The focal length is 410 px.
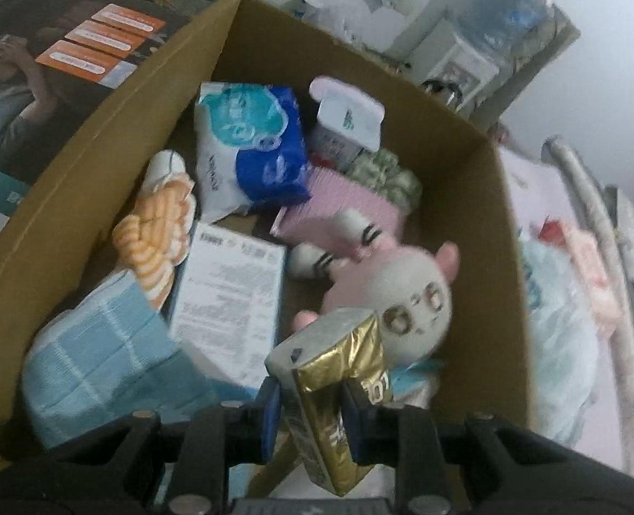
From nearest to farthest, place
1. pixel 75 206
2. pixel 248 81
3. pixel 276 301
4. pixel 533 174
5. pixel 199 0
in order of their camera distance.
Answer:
pixel 75 206
pixel 276 301
pixel 248 81
pixel 533 174
pixel 199 0

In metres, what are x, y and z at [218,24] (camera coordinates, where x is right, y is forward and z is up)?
(-0.077, 0.277, 0.187)

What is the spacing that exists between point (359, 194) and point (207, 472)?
0.995 feet

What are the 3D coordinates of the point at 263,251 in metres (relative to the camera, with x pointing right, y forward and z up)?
(-0.038, 0.289, 0.005)

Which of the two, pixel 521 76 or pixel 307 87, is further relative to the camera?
pixel 521 76

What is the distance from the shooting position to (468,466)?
0.082 m

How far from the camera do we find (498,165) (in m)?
0.345

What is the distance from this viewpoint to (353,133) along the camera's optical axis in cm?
34.5

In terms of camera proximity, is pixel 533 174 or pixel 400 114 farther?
pixel 533 174

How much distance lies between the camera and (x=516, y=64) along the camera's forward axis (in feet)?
5.255

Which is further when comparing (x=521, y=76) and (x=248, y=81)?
(x=521, y=76)

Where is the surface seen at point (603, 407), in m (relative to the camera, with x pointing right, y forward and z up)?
(0.437, 0.468, -0.214)

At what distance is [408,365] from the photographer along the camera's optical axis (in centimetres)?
26.2

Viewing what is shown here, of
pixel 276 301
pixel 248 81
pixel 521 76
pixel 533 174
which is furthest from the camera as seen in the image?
pixel 521 76

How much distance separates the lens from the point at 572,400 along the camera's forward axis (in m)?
0.276

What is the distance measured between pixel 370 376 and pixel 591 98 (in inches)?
93.96

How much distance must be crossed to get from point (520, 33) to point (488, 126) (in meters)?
0.557

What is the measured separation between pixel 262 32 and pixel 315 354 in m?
0.312

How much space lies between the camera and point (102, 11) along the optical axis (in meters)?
0.447

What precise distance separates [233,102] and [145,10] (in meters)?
0.354

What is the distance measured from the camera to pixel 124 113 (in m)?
0.184

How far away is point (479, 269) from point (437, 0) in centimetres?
178.8

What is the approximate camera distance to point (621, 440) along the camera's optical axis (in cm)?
44.7
